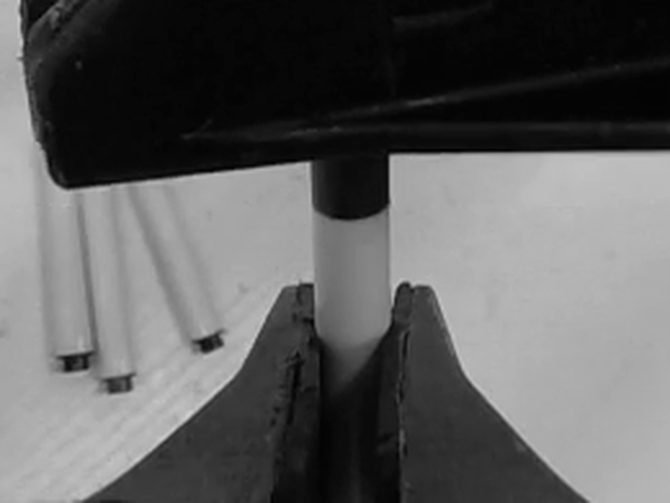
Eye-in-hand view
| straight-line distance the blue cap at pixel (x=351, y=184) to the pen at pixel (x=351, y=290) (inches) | 0.5 |
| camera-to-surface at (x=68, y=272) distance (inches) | 11.6 |
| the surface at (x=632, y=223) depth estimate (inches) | 15.2 |
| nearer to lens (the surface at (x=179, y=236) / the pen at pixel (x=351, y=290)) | pen at pixel (x=351, y=290) |
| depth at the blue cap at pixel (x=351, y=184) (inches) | 4.1 |
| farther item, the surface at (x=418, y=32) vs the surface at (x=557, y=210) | surface at (x=557, y=210) |
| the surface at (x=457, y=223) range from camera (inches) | 13.9 |
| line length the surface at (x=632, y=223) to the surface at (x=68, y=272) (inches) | 8.4 |
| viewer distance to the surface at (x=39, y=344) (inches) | 11.5 |
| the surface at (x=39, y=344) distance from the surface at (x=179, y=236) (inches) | 1.9 |
